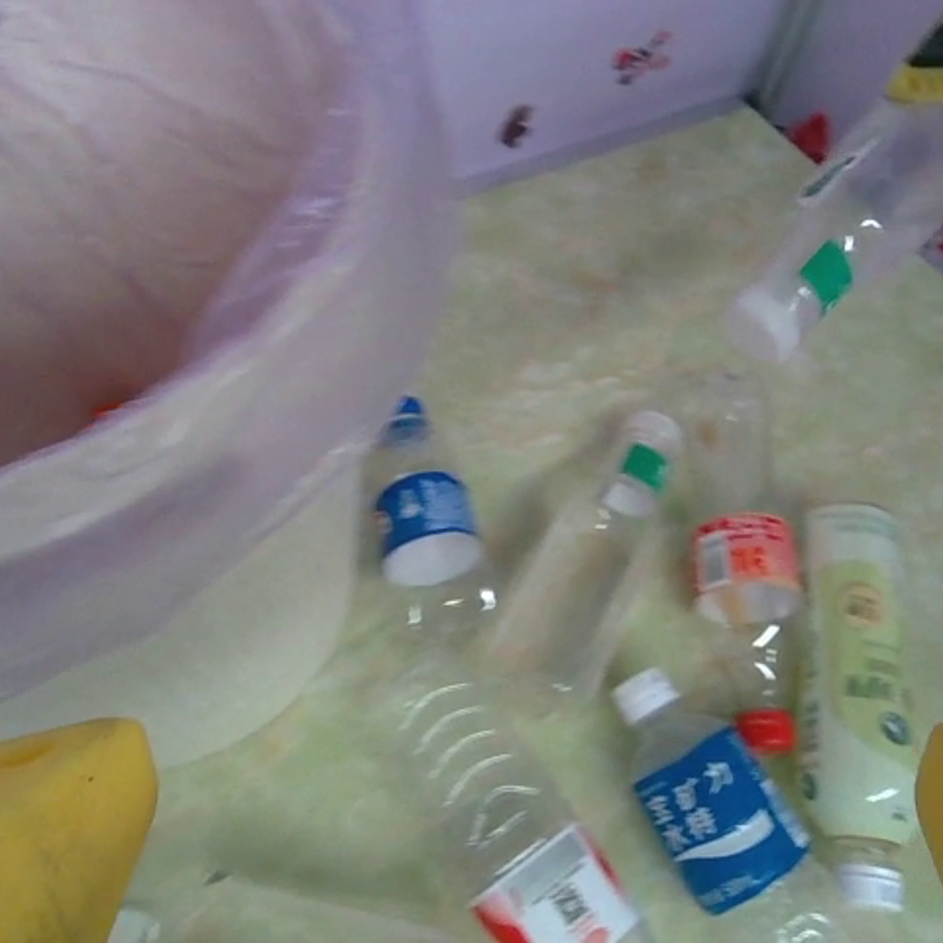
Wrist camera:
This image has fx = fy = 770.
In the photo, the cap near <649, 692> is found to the right of the gripper.
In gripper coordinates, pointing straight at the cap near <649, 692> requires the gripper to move down.
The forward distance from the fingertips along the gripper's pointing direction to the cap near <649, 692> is 0.227 meters.
